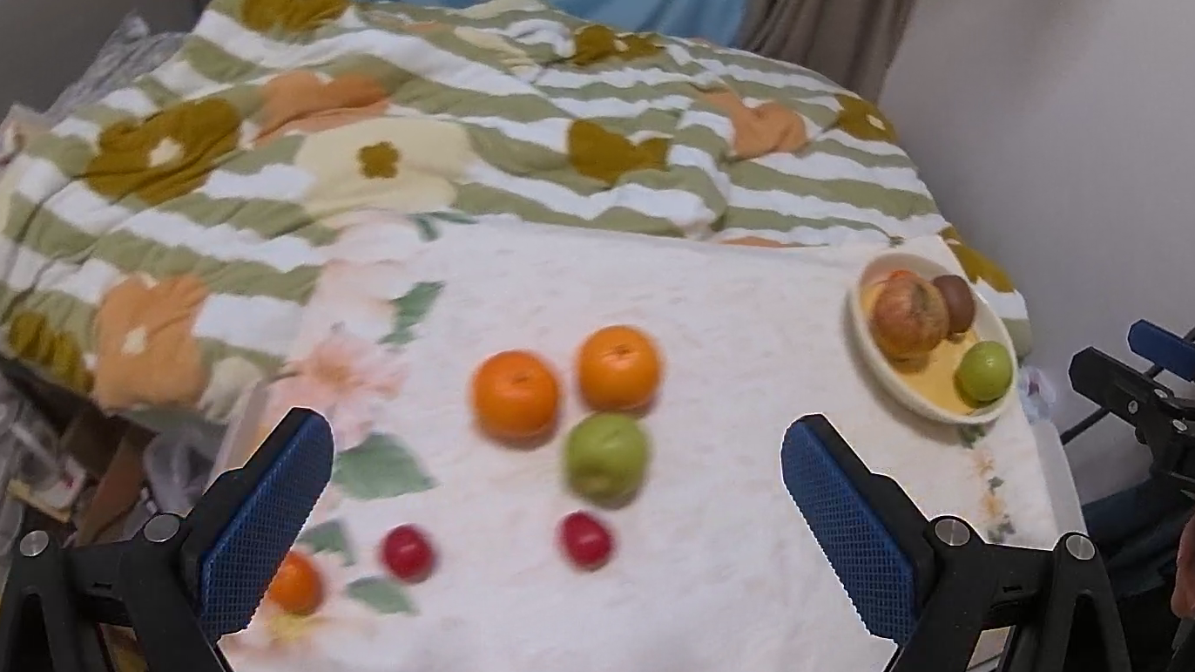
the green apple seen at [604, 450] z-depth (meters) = 0.292
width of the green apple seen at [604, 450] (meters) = 0.049
